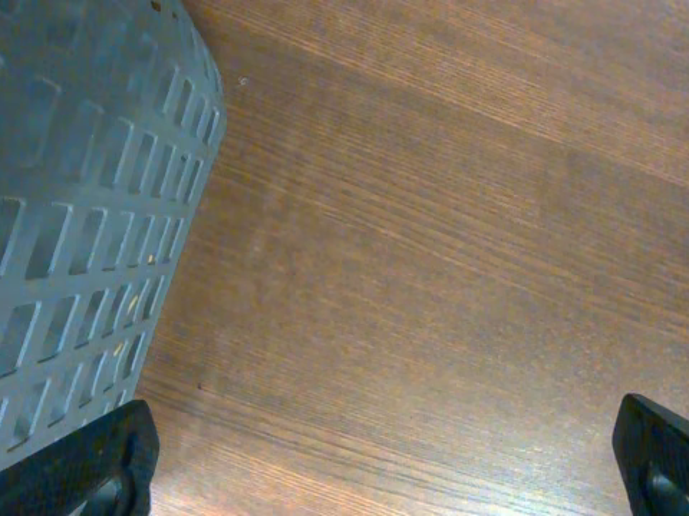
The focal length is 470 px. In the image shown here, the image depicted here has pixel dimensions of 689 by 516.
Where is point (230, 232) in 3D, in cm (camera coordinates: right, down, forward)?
(-7.9, -1.8, 33.8)

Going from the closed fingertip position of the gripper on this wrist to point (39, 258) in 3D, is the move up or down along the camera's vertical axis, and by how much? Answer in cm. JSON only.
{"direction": "up", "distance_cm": 3.4}

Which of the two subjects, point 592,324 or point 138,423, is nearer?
point 138,423

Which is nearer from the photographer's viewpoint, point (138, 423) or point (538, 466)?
point (138, 423)

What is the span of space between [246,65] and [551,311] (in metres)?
0.277

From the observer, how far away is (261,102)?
13.20 inches

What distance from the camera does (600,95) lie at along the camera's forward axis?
0.310 meters

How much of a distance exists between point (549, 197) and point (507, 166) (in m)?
0.036

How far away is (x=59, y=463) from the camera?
0.075 metres

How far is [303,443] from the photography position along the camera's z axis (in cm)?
33.2

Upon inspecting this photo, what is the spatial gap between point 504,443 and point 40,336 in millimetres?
281

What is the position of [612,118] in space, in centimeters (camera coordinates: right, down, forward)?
(18.8, -9.8, 30.9)

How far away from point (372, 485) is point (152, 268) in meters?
0.207

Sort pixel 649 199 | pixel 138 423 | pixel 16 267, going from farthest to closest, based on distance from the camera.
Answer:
pixel 649 199 → pixel 16 267 → pixel 138 423

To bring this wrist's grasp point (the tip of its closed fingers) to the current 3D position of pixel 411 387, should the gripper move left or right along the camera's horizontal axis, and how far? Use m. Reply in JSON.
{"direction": "right", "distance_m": 0.039}

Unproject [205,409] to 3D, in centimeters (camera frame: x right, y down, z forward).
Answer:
(-9.7, 10.7, 34.0)

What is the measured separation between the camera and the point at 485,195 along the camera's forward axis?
31.8 cm

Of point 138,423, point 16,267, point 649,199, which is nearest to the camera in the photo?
point 138,423

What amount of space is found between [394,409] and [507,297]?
11.2 cm

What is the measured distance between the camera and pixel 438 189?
32.2 cm

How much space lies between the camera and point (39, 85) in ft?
0.467

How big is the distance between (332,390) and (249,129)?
19.3 centimetres

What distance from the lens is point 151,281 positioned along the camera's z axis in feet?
0.921

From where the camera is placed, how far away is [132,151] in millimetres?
202

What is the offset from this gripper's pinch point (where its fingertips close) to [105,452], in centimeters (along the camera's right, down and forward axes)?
(-4.9, 0.0, -1.0)

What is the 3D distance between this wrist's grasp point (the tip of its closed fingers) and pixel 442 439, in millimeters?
253
